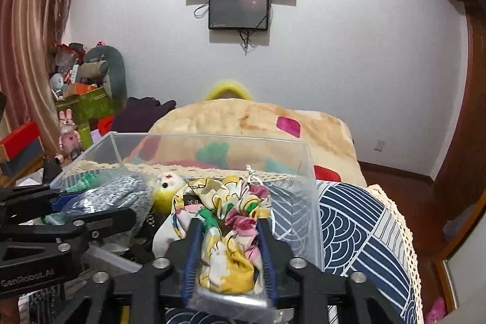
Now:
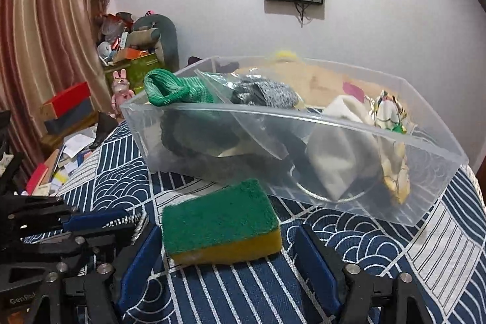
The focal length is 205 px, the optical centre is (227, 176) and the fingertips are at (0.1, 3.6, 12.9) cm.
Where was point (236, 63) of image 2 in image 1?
[136, 137]
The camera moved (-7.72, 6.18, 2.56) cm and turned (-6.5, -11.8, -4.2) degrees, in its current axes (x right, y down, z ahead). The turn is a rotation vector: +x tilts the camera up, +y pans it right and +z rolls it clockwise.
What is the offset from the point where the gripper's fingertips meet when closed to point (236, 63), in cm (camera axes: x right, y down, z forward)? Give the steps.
Same point in image 1: (136, 137)
Lens distortion: too large to triangulate
Estimated depth ≈ 24.2 cm
Right of the camera ≈ 1.2 cm
Down from the camera ≈ -15.0 cm
From the fingertips = (right, down, depth) − fingertips = (1.2, -15.0, 24.2) − (0.1, 3.6, 12.9) = (1.1, -18.6, 11.3) cm
Between the fingers? no
